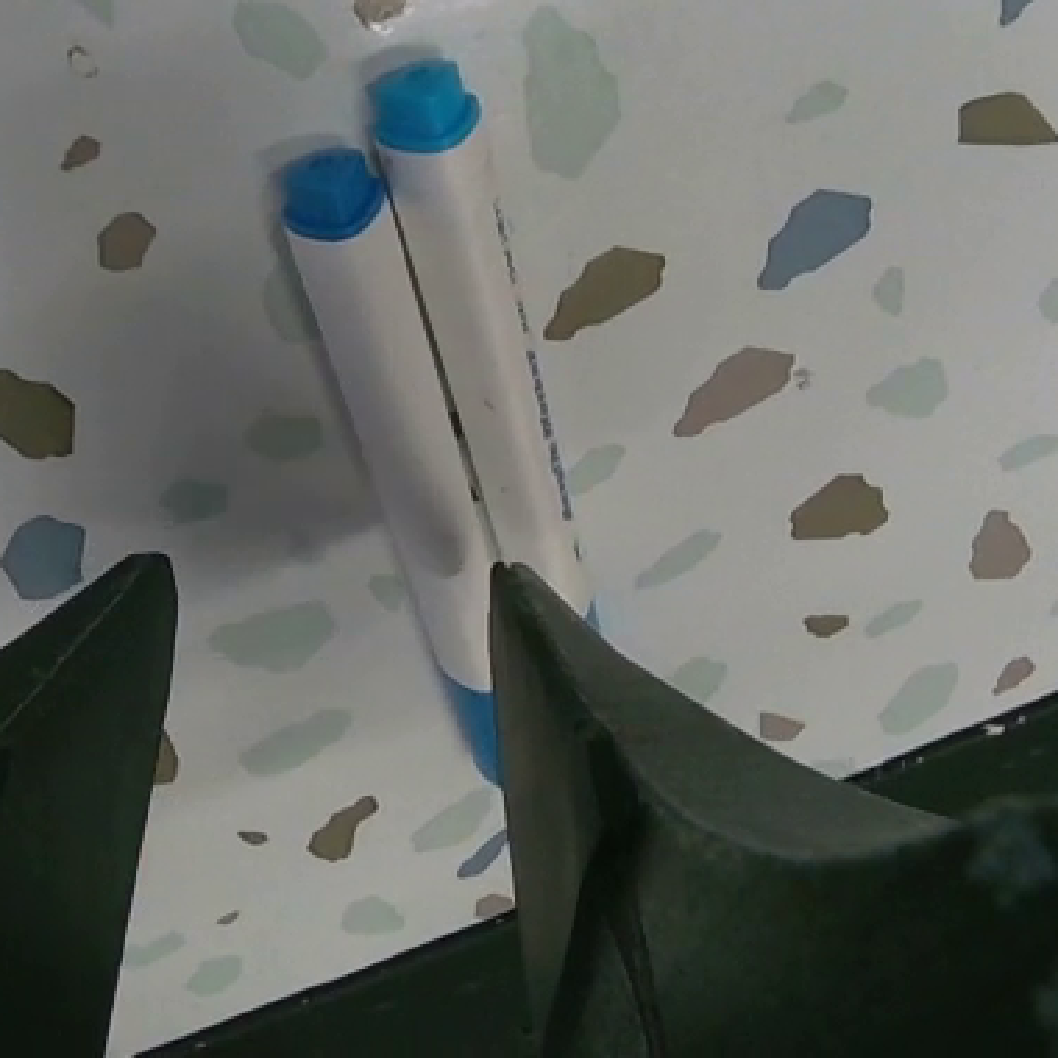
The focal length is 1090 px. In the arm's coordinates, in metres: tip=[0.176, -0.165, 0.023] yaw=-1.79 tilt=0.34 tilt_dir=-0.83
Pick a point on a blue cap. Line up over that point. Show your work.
Blue cap: pixel (421, 104)
Where the gripper would land: (308, 499)
Offset right in the image ≈ 0.013 m
Offset up in the image ≈ 0.062 m
Image right, in the arm's axes = (cos(yaw), sin(yaw)) = (cos(-1.79), sin(-1.79)) = (-0.217, -0.976)
Image up, in the arm's axes = (-sin(yaw), cos(yaw)) = (0.976, -0.217)
Move = offset right × image right + offset up × image up = 0.013 × (-0.217, -0.976) + 0.062 × (0.976, -0.217) = (0.058, -0.026) m
Target = tip + move = (0.176, -0.165) + (0.058, -0.026) = (0.234, -0.191) m
Length of the move = √(0.058² + (-0.026)²) = 0.064 m
Lined up to begin with (within 0.02 m)? 0.064 ≥ 0.02, so no
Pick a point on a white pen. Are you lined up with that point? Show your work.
White pen: pixel (335, 201)
Where the gripper would land: (308, 499)
Offset right in the image ≈ 0.003 m
Offset up in the image ≈ 0.051 m
Image right, in the arm's axes = (cos(yaw), sin(yaw)) = (cos(-1.79), sin(-1.79)) = (-0.217, -0.976)
Image up, in the arm's axes = (-sin(yaw), cos(yaw)) = (0.976, -0.217)
Move = offset right × image right + offset up × image up = 0.003 × (-0.217, -0.976) + 0.051 × (0.976, -0.217) = (0.049, -0.014) m
Target = tip + move = (0.176, -0.165) + (0.049, -0.014) = (0.225, -0.179) m
Length of the move = √(0.049² + (-0.014)²) = 0.051 m
Lined up (within 0.02 m)? 0.051 ≥ 0.02, so no
